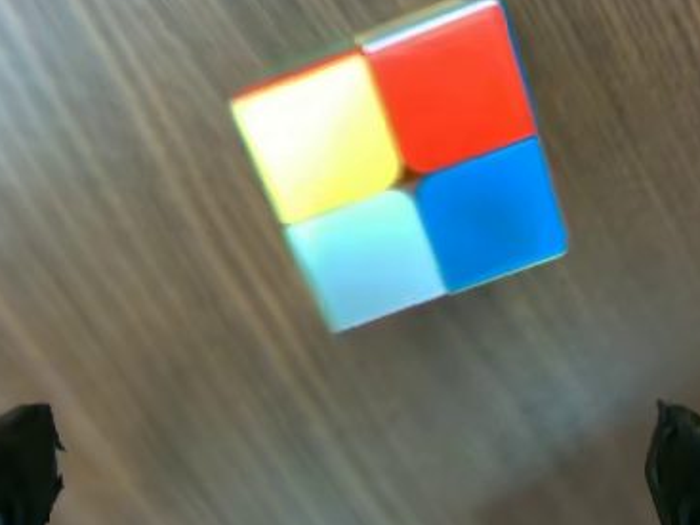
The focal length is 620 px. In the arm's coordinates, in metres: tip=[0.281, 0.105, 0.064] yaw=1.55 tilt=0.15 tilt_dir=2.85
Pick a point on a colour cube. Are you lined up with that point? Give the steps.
Colour cube: pixel (390, 130)
Where the gripper would land: (344, 337)
Error right in the image ≈ 0.007 m
Error up in the image ≈ 0.042 m
Image right, in the arm's axes = (cos(yaw), sin(yaw)) = (cos(1.55), sin(1.55)) = (0.021, 1.000)
Image up, in the arm's axes = (-sin(yaw), cos(yaw)) = (-1.000, 0.021)
Move = error right × image right + error up × image up = 0.007 × (0.021, 1.000) + 0.042 × (-1.000, 0.021) = (-0.042, 0.008) m
Goal = tip + move = (0.281, 0.105) + (-0.042, 0.008) = (0.239, 0.113) m
Length of the move = √((-0.042)² + 0.008²) = 0.043 m
Lined up (within 0.02 m)? 0.043 ≥ 0.02, so no
